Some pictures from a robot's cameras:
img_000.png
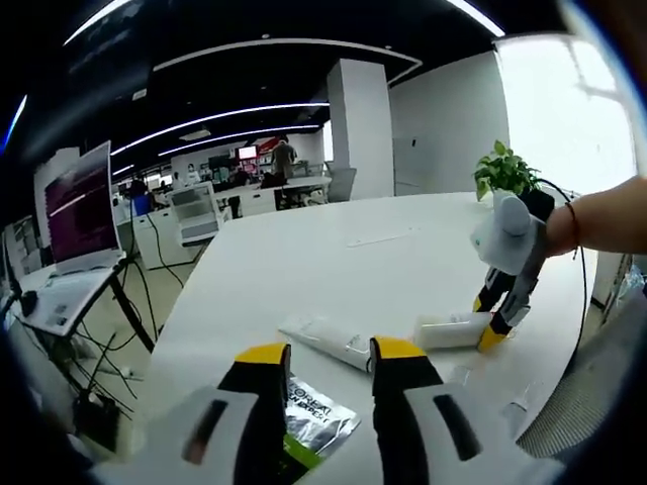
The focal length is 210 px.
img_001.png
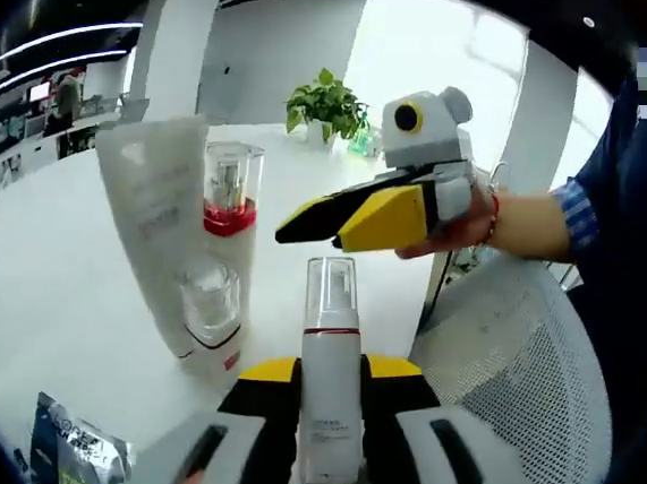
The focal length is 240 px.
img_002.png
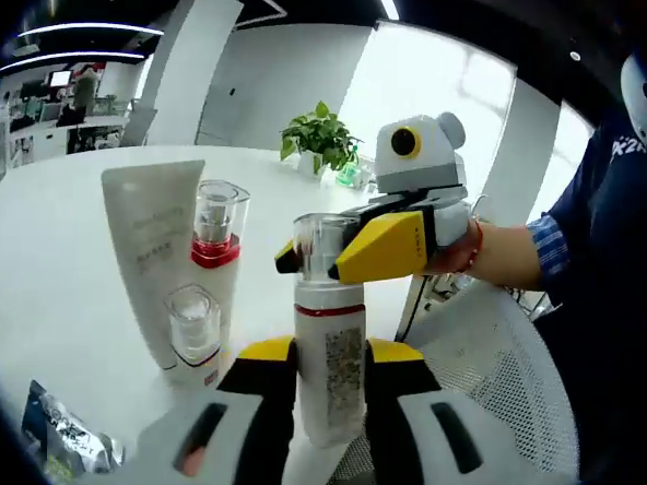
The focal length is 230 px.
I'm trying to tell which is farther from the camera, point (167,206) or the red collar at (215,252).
red collar at (215,252)

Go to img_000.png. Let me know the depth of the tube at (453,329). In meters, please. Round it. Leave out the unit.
0.2

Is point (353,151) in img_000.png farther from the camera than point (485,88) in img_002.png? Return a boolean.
true

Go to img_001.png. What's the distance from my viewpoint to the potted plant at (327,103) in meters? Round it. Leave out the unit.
0.9

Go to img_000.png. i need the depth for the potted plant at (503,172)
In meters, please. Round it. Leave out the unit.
0.7

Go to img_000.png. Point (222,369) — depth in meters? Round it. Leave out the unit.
0.2

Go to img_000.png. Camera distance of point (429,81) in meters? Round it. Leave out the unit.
2.4

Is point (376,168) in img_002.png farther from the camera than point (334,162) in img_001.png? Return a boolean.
false

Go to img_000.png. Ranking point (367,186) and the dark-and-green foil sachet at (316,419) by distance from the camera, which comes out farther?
point (367,186)

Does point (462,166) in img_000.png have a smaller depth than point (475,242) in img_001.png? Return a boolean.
false

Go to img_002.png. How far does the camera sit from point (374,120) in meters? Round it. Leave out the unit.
2.3

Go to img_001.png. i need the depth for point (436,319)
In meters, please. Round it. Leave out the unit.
0.3

